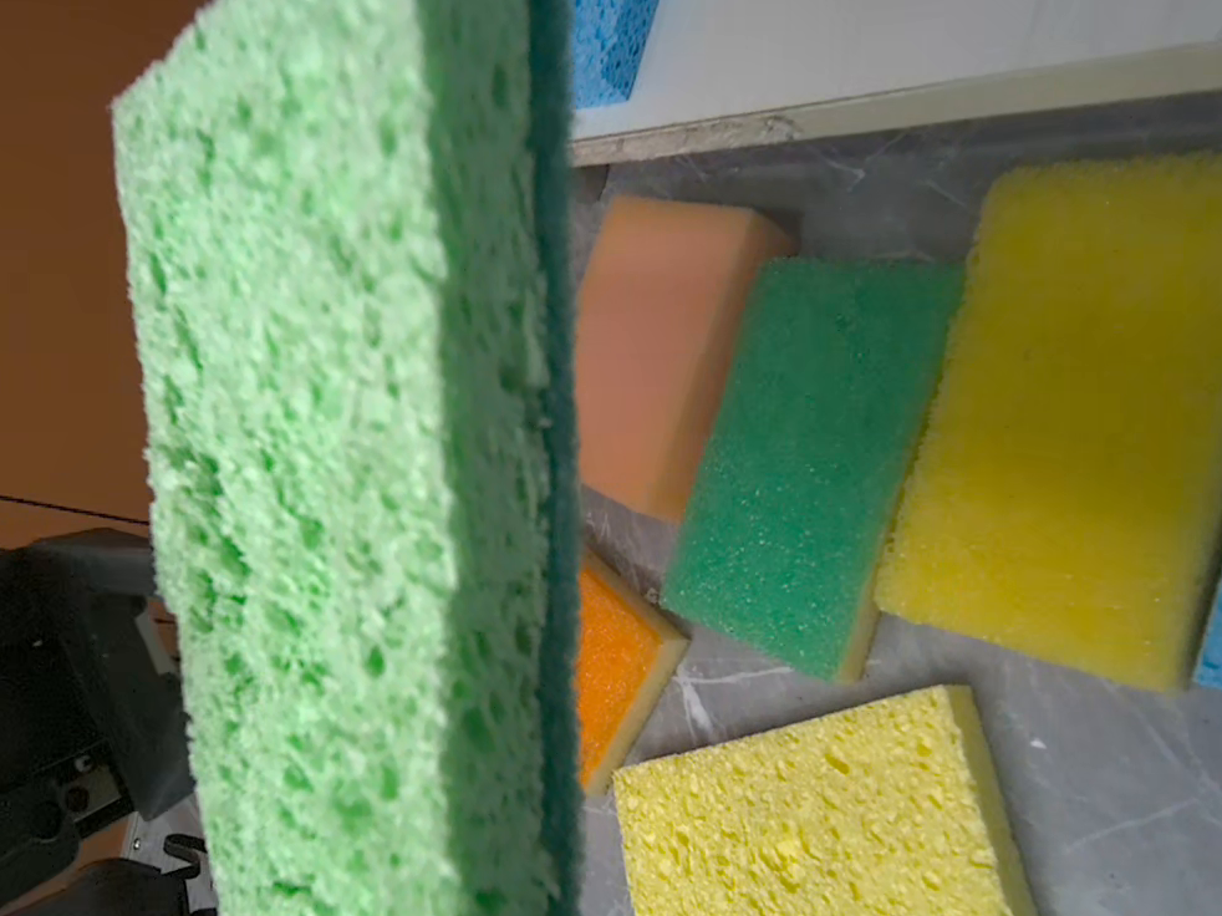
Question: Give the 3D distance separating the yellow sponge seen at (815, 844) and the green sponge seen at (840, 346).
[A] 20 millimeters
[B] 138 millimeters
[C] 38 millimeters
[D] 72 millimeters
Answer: [B] 138 millimeters

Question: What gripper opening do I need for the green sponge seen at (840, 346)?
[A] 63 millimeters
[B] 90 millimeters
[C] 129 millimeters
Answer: [A] 63 millimeters

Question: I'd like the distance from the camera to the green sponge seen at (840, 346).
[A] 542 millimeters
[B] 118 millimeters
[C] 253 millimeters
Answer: [C] 253 millimeters

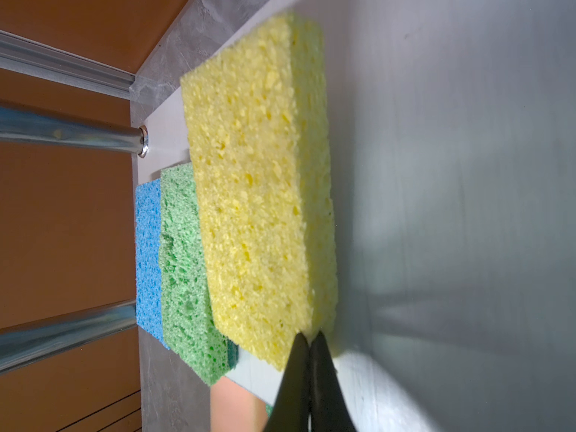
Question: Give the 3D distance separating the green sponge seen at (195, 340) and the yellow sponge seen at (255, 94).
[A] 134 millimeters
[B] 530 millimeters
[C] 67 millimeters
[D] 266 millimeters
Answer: [A] 134 millimeters

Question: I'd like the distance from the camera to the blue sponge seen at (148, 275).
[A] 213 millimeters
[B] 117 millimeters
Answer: [A] 213 millimeters

